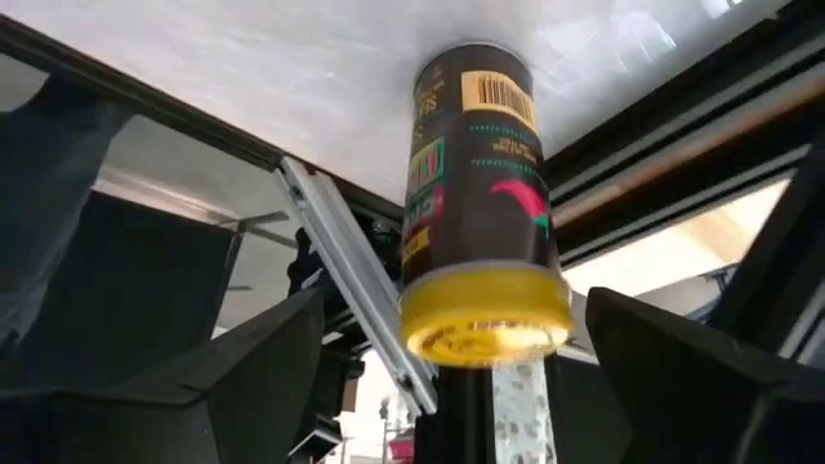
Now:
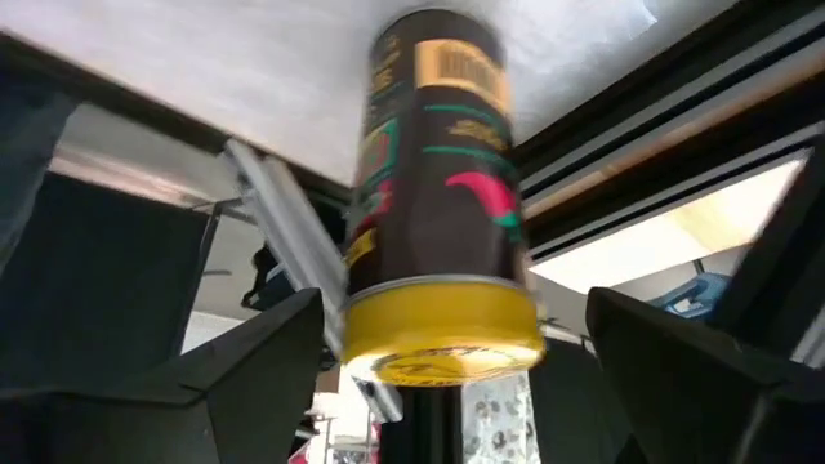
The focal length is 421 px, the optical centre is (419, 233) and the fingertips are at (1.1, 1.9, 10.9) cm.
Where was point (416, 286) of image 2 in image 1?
[465, 271]
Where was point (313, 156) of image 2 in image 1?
[357, 171]
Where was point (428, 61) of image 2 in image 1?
[469, 89]
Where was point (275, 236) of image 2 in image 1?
[323, 242]
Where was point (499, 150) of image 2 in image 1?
[531, 163]
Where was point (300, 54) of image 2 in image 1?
[355, 82]
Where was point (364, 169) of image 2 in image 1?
[416, 180]
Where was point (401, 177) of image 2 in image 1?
[450, 185]
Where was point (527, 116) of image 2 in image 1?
[554, 135]
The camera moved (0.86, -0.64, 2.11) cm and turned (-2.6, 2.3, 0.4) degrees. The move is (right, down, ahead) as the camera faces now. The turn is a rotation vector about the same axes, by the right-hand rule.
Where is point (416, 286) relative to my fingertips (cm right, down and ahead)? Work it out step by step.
Same point in image 1: (465, 271)
Lens distortion: small
Corrected for the turn = (465, 271) rotated by (2.6, -2.3, -0.4) degrees = (448, 251)
Shift in y = 251 - 286 = -35 px
Pixels from centre = 251 - 233 = 18 px
Depth = (focal length · move down - pixels from centre · move ahead) / shift = (421 · (-0.64) - 18 · 2.11) / (-35) = (-269.44 - 37.98) / (-35) = -307.42 / (-35) = 8.8 cm
Right of the camera = (x - centre x) · depth / focal length = (416 - 419) · 8.8 / 421 = -0.1 cm
Down from the camera = (y - centre y) · depth / focal length = (286 - 233) · 8.8 / 421 = 1.1 cm
From the fingertips = (right, down, depth) - fingertips = (-0.1, 1.1, 8.8) - (1.1, 1.9, 10.9) = (-1.2, -0.8, -2.1) cm
Would closing now pinch that exact spot? maybe
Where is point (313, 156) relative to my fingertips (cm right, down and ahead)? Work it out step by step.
Same point in image 1: (357, 171)
Lens distortion: small
Corrected for the turn = (357, 171) rotated by (2.6, -2.3, -0.4) degrees = (339, 151)
Shift in x = 339 - 313 = 26 px
Pixels from centre = 339 - 419 = -80 px
Depth = (focal length · move right - pixels from centre · move ahead) / shift = (421 · 0.86 - (-80) · 2.11) / 26 = (362.06 - (-168.8)) / 26 = 530.86 / 26 = 20.4 cm
Right of the camera = (x - centre x) · depth / focal length = (313 - 419) · 20.4 / 421 = -5.1 cm
Down from the camera = (y - centre y) · depth / focal length = (156 - 233) · 20.4 / 421 = -3.7 cm
From the fingertips = (right, down, depth) - fingertips = (-5.1, -3.7, 20.4) - (1.1, 1.9, 10.9) = (-6.2, -5.6, 9.5) cm
Would closing now pinch that exact spot? no
